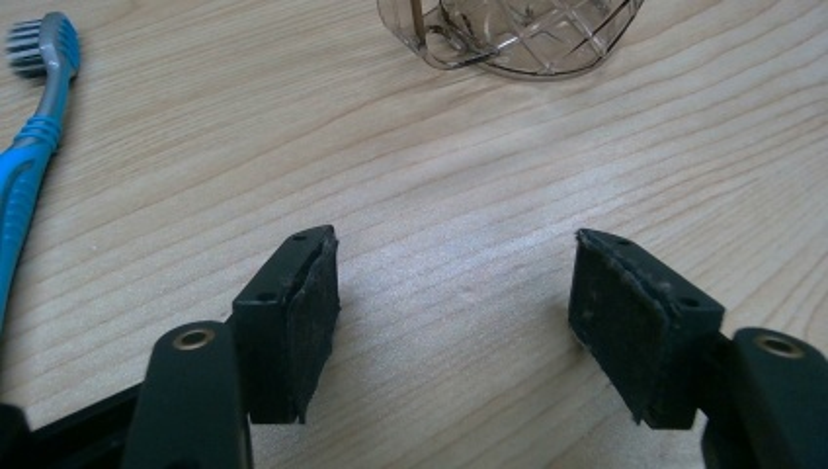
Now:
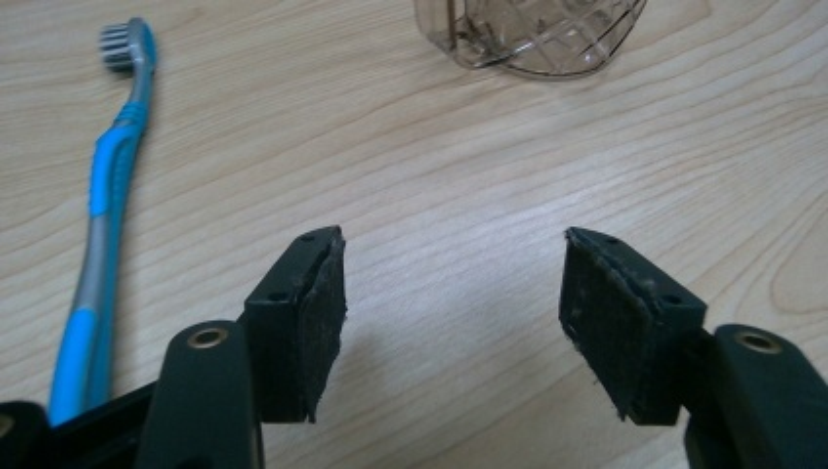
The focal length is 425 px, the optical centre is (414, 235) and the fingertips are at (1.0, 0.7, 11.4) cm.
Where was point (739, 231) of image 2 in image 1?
[763, 263]
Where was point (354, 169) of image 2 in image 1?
[304, 193]
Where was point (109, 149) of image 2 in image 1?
[4, 174]
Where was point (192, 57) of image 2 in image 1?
[123, 59]
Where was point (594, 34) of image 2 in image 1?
[589, 26]
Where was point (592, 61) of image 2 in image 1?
[587, 58]
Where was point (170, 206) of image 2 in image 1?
[83, 243]
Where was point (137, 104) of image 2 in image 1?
[47, 118]
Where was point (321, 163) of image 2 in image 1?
[265, 186]
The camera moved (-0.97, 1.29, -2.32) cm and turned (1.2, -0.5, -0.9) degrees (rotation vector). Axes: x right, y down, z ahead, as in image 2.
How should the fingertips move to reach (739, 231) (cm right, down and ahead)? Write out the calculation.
Same point in image 1: (763, 263)
Lens distortion: small
Corrected for the turn = (763, 263) rotated by (-1.2, 0.5, 0.9) degrees = (769, 278)
Parallax in y = 278 - 231 = 47 px
Pixels from centre = 278 - 235 = 43 px
Depth = (focal length · move down - pixels from centre · move ahead) / parallax = (425 · 1.29 - 43 · (-2.32)) / 47 = (548.25 - (-99.76)) / 47 = 648.01 / 47 = 13.8 cm
Right of the camera ≈ 10.7 cm
Down from the camera ≈ -0.1 cm
From the fingertips = (right, down, depth) - fingertips = (10.7, -0.1, 13.8) - (1.0, 0.7, 11.4) = (9.7, -0.8, 2.4) cm
Between the fingers? no
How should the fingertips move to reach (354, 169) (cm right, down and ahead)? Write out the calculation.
Same point in image 1: (304, 193)
Lens distortion: small
Corrected for the turn = (304, 193) rotated by (-1.2, 0.5, 0.9) degrees = (309, 200)
Parallax in x = 309 - 354 = -45 px
Pixels from centre = 309 - 414 = -105 px
Depth = (focal length · move right - pixels from centre · move ahead) / parallax = (425 · (-0.97) - (-105) · (-2.32)) / (-45) = (-412.25 - 243.6) / (-45) = -655.85 / (-45) = 14.6 cm
Right of the camera = (x - centre x) · depth / focal length = (354 - 414) · 14.6 / 425 = -2.1 cm
Down from the camera = (y - centre y) · depth / focal length = (169 - 235) · 14.6 / 425 = -2.3 cm
From the fingertips = (right, down, depth) - fingertips = (-2.1, -2.3, 14.6) - (1.0, 0.7, 11.4) = (-3.1, -3.0, 3.2) cm
Between the fingers? no
